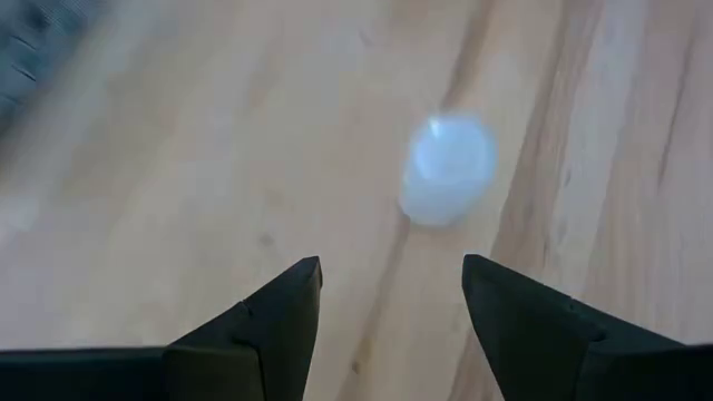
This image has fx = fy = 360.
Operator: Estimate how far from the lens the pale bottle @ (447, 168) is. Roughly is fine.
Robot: 19 cm
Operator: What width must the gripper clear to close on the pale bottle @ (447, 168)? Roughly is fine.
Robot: 5 cm
